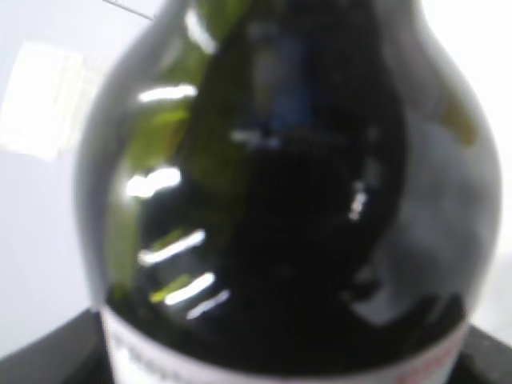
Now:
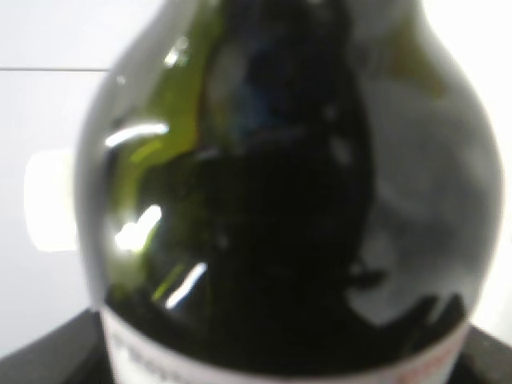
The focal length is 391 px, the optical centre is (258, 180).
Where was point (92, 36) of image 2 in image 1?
out of view
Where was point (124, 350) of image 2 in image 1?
on the gripper
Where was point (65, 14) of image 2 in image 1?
out of view
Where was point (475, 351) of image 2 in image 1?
on the gripper
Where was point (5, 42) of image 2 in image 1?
out of view
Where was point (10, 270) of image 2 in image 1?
out of view
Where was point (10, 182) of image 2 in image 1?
out of view
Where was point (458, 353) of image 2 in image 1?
on the gripper
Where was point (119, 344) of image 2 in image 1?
on the gripper
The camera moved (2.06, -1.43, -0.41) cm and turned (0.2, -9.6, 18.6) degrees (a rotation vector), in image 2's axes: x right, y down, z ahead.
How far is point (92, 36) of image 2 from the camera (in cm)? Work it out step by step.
Same point in image 1: out of view, so can't triangulate
Estimated depth ≈ 37.6 cm
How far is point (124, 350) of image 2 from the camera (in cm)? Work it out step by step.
Same point in image 1: it moves with the camera, so can't triangulate
Estimated depth ≈ 8.0 cm
